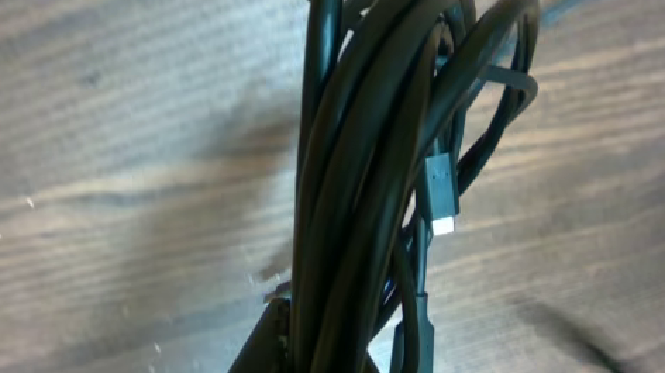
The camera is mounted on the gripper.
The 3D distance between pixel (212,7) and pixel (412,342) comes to 16.4 cm.
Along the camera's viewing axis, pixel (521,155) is 24.1 cm out.
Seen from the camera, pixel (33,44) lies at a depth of 19.2 cm.
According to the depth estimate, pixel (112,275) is 20.7 cm from the camera.
